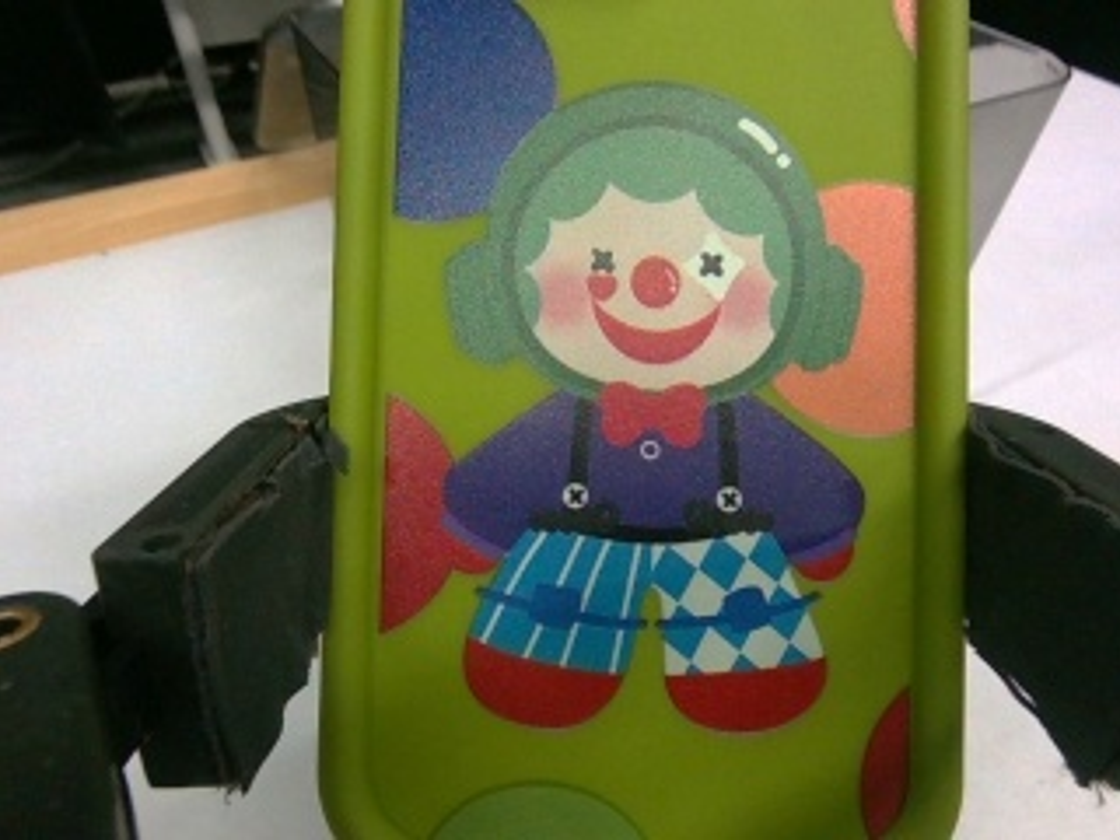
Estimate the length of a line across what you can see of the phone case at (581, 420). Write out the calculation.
Physical span ≈ 6.8 cm
Endpoints: (334, 420), (960, 420)
Span in the image = 960 − 334 = 626 px
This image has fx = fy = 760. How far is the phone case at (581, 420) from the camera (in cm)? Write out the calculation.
Depth = focal length × physical span ÷ span in the image = 760 × 6.8 ÷ 626 = 8.3 cm
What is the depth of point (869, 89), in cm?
8.4
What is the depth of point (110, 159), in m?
1.60
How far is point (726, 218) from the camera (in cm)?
8.4
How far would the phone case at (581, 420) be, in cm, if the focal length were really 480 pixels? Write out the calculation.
Depth = focal length × physical span ÷ span in the image = 480 × 6.8 ÷ 626 = 5.2 cm
